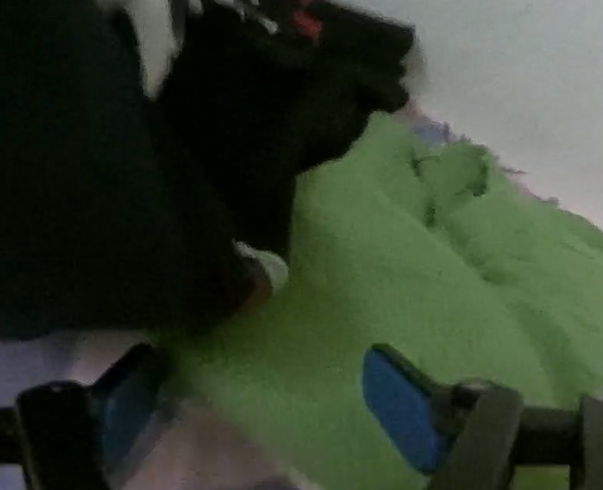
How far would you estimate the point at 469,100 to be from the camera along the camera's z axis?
0.360 meters

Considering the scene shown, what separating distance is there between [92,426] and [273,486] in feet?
0.465

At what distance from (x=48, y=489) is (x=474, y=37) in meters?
0.333

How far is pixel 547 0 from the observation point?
30.2 centimetres

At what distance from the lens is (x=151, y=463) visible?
0.189 metres

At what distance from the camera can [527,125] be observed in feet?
1.215

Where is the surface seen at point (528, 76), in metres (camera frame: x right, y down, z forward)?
(0.145, -0.105, 0.341)

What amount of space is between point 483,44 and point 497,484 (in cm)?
31.2

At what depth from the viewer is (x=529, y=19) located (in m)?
0.313

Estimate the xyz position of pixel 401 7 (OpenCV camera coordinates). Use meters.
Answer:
(0.059, -0.136, 0.315)

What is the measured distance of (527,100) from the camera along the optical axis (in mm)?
356

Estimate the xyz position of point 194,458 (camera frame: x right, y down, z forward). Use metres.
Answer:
(-0.038, 0.077, 0.199)

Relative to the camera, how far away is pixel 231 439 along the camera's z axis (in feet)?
0.695

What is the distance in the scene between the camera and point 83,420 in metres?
0.085

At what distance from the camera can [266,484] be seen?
209 mm
